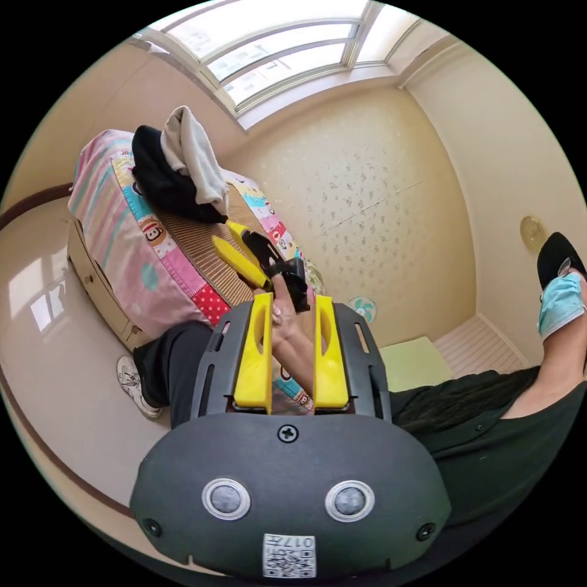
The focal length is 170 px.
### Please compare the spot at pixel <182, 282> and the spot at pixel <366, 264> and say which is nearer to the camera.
The spot at pixel <182, 282>.

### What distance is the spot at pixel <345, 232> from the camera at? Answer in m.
Roughly 1.74 metres.

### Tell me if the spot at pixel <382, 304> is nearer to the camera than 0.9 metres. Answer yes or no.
No.

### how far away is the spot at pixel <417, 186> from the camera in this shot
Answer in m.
Roughly 1.42 metres.

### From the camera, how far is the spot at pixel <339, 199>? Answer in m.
Roughly 1.59 metres.

